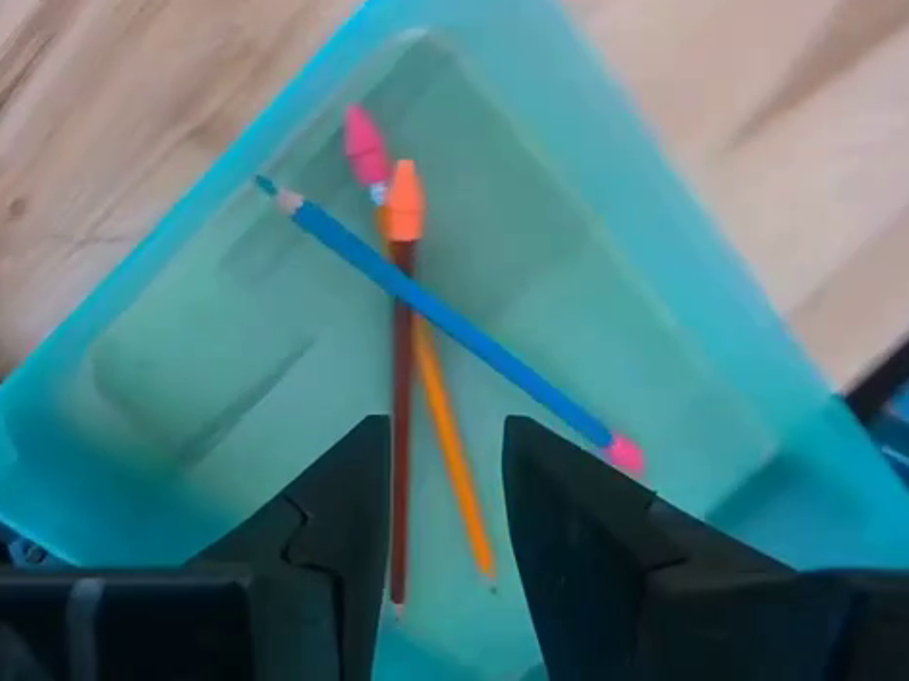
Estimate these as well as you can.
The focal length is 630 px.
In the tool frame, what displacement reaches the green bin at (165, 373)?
left by 0.095 meters, then down by 0.032 meters, then forward by 0.109 meters
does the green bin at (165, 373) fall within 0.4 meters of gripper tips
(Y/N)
Y
